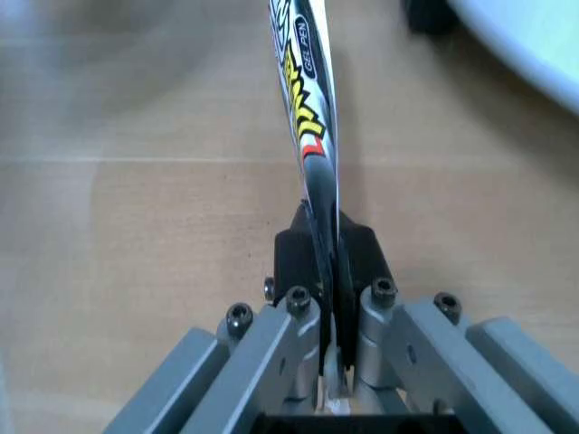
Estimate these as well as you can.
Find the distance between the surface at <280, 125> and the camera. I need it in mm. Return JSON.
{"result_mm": 257}
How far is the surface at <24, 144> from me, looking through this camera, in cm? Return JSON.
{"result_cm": 28.8}
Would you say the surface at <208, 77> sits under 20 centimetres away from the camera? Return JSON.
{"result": false}
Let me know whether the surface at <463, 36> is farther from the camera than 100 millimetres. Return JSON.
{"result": true}
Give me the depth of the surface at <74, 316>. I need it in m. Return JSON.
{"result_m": 0.205}
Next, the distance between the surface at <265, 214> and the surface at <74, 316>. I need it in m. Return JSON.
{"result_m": 0.146}
